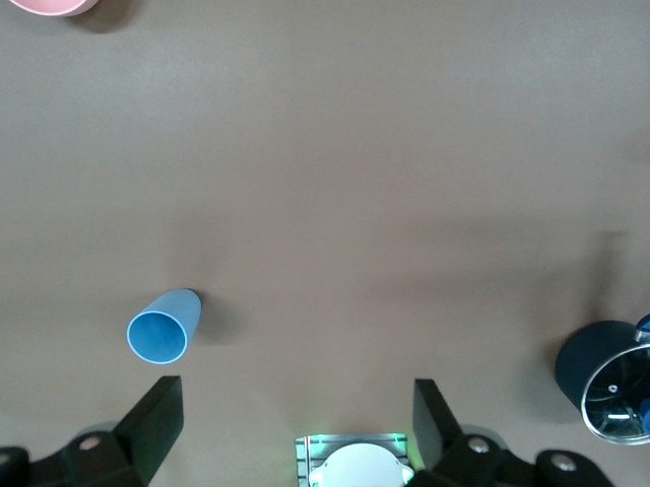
Operator: Which sits closer to the camera, the spot at pixel (622, 290) or the spot at pixel (424, 390), in this frame? Tell me briefly.
Robot: the spot at pixel (424, 390)
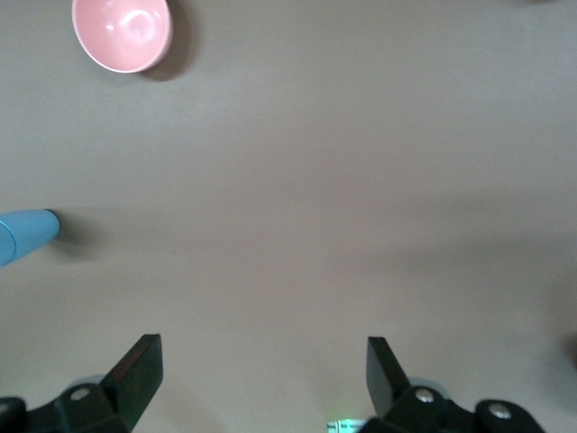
Operator: Which sits closer to the camera, the spot at pixel (545, 100) or the spot at pixel (458, 384), in this frame? Tell me briefly.
Robot: the spot at pixel (545, 100)
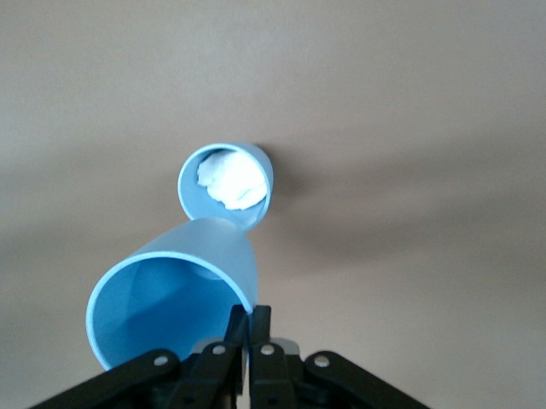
Operator: Which sits closer to the camera, the spot at pixel (271, 95) or the spot at pixel (251, 331), in this frame? Tell me briefly.
Robot: the spot at pixel (251, 331)
